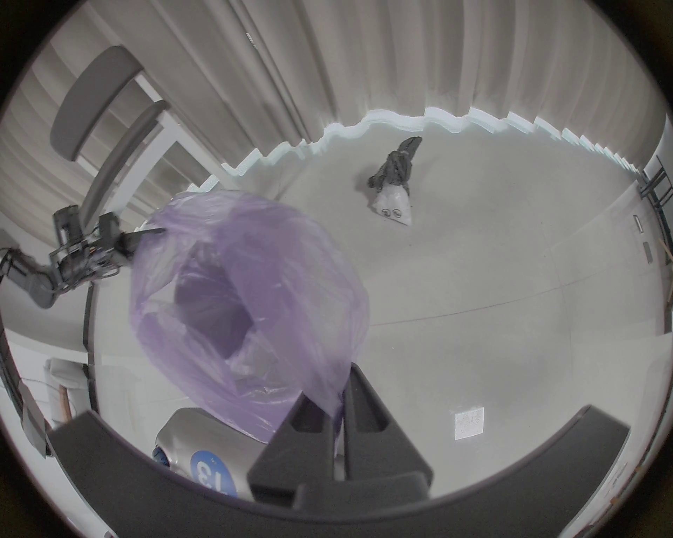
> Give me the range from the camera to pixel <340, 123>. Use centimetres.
About 59.6 cm.
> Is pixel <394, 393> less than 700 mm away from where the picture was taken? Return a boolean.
True
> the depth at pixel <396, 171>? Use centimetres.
About 33.8 cm.
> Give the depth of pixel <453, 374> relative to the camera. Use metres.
About 0.308 m.
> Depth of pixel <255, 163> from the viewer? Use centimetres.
About 71.4 cm.
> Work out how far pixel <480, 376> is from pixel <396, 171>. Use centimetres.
About 47.2 cm.
